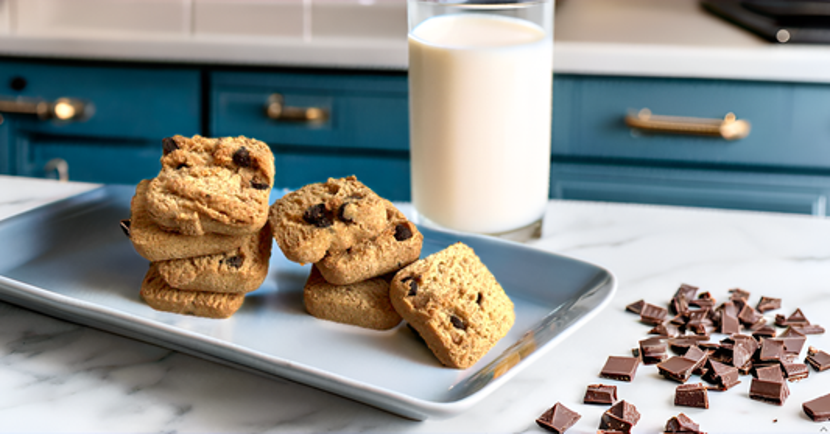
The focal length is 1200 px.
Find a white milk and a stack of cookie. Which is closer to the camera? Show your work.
White milk: at (480, 122), depth: about 70.1 cm
Stack of cookie: at (204, 224), depth: about 57.2 cm
Comparison: 57.2 < 70.1
Closer: stack of cookie
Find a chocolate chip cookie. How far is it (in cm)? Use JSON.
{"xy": [212, 185], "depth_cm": 58.5}
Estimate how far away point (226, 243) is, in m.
0.583
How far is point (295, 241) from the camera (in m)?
0.584
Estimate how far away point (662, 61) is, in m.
1.028
